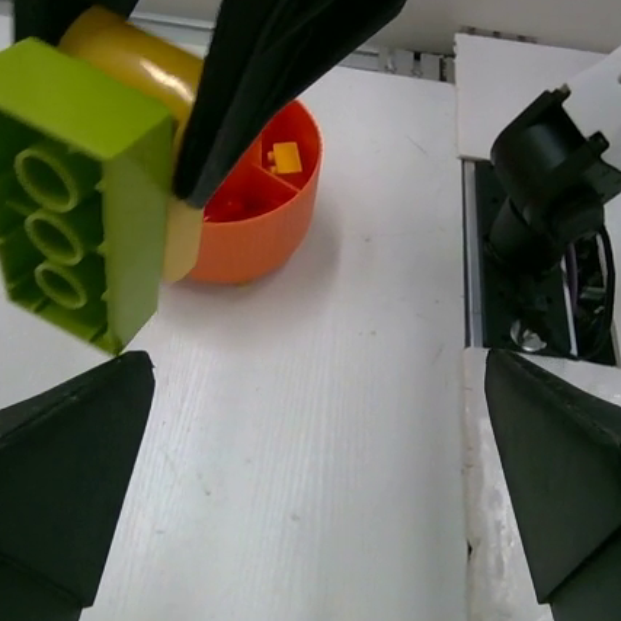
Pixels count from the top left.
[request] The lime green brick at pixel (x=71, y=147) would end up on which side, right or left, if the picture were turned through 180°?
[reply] Right.
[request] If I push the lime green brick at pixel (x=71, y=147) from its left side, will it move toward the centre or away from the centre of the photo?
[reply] Toward the centre.
